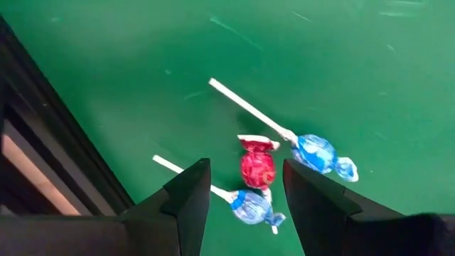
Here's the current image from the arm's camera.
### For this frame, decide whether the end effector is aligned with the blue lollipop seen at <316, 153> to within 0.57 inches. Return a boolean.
False

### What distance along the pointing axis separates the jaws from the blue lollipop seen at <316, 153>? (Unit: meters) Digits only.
0.009

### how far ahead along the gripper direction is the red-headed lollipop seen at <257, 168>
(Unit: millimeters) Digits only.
16

